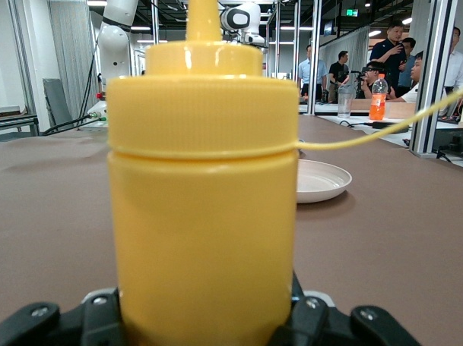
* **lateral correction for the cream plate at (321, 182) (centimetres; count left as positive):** -16
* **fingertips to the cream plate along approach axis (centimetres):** 34
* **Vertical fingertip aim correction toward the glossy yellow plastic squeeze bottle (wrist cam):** up
